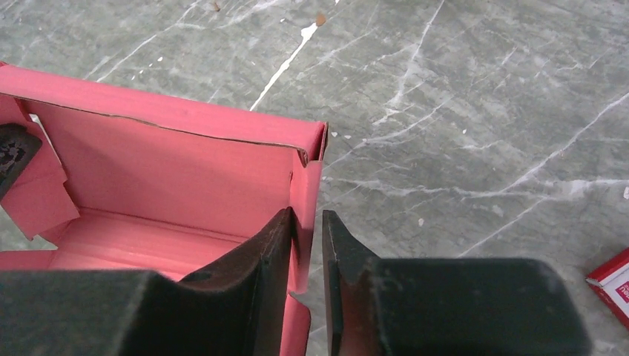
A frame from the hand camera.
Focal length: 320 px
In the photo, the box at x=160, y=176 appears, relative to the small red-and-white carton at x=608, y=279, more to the left.
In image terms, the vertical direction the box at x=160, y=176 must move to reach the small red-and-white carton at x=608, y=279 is down.
